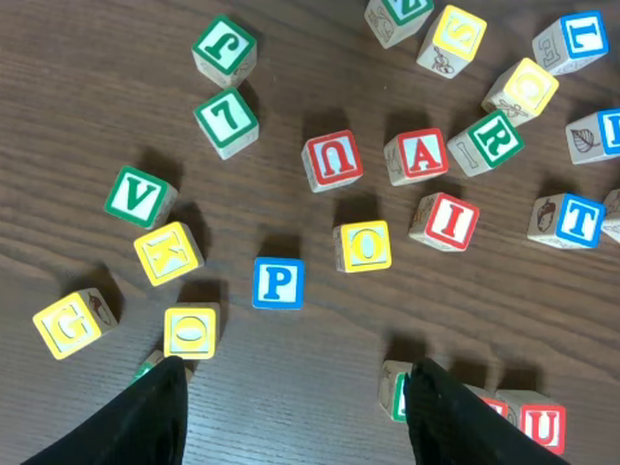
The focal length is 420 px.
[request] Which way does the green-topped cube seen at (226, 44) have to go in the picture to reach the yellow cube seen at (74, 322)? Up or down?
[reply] down
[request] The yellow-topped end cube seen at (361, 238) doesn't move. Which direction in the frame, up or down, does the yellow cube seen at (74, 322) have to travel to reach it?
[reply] up
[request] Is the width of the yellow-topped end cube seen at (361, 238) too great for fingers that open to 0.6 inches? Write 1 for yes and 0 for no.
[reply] 1
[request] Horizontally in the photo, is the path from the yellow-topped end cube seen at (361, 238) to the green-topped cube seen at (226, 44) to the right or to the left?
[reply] left
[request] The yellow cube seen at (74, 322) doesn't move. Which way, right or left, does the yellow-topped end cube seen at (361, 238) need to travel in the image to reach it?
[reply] left
